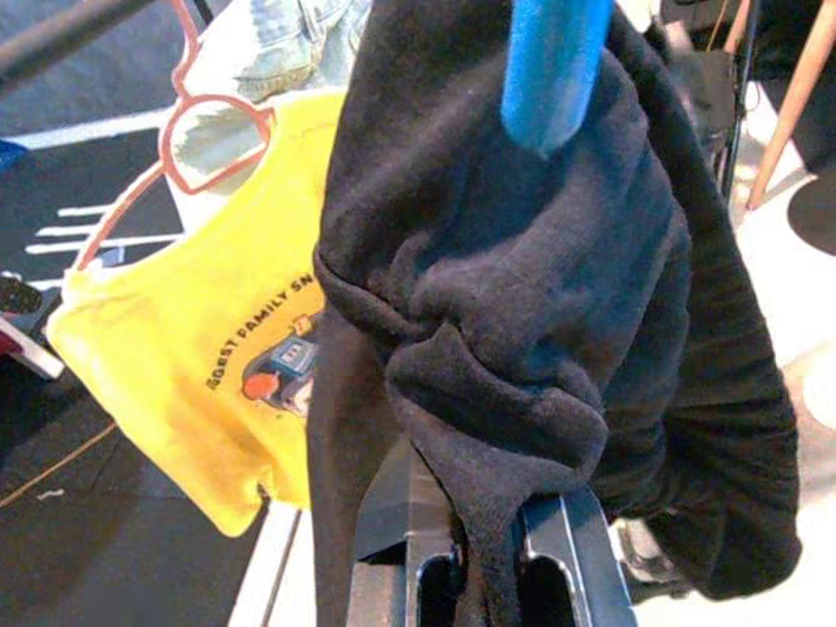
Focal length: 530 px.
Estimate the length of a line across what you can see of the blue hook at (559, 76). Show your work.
Actual span ~ 1.2 cm
Edge pixels: (506, 70), (594, 81)
Span in the image = sqrt((594 - 506)**2 + (81 - 70)**2) = 89 px
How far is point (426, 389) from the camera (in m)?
0.076
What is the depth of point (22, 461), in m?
1.092
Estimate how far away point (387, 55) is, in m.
0.083
